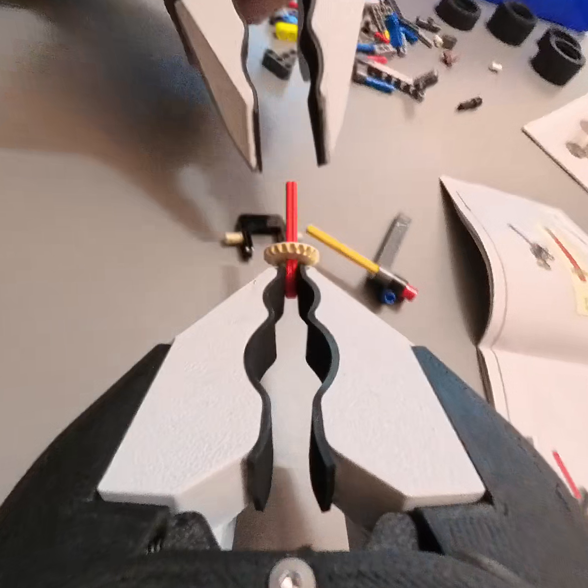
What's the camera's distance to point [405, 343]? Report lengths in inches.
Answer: 3.8 inches
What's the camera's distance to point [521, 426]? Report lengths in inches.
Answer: 7.7 inches
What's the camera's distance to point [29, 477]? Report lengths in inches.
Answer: 2.5 inches
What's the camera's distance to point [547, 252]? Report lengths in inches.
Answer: 9.4 inches
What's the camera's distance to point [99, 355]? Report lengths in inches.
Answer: 6.1 inches
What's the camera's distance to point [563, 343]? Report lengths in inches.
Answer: 8.7 inches
